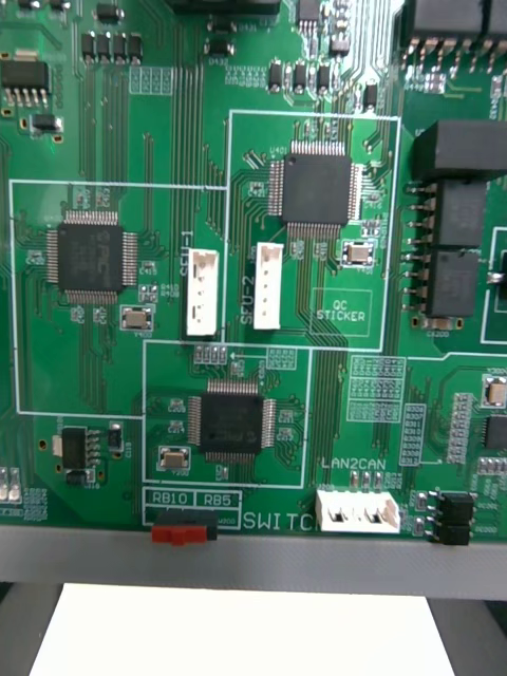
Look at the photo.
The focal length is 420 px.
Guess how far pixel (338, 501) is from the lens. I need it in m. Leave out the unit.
0.07
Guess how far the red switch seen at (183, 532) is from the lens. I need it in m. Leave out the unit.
0.06
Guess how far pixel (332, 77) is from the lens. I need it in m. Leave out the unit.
0.06
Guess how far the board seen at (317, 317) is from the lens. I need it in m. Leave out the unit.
0.06
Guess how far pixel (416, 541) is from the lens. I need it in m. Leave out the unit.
0.07
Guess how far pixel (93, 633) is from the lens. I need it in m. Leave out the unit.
0.22
